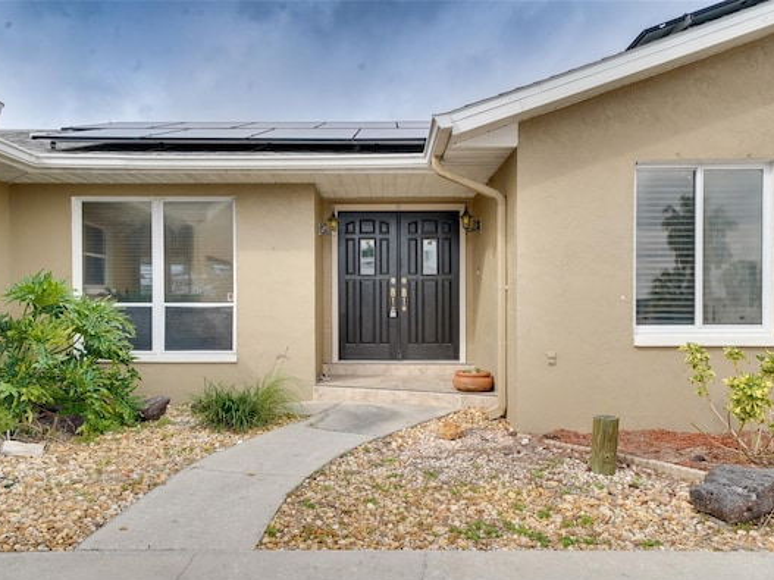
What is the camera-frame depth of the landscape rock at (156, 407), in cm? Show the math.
Edges: (139, 409), (167, 409)
True span parallel to the image plane ≈ 31.4 cm
Span in the image = 167 - 139 = 28 px
Focal length ≈ 530 px
Depth = focal length * true span / span in the image = 530 * 31.4 / 28 = 594.4 cm
